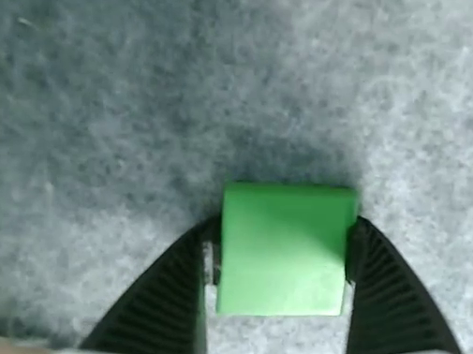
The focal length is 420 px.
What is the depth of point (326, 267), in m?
0.119
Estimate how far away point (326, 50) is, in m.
0.128
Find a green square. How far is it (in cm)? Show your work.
Pixel: (284, 230)
Edge pixels: (283, 315), (291, 186)
Apparent size = √((291 − 283)² + (315 − 186)²) = 129 px
True size ≈ 3.7 cm
Distance from the camera = focal length × true size ÷ apparent size = 420 × 3.7 ÷ 129 = 12.0 cm
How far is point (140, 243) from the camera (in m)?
0.138
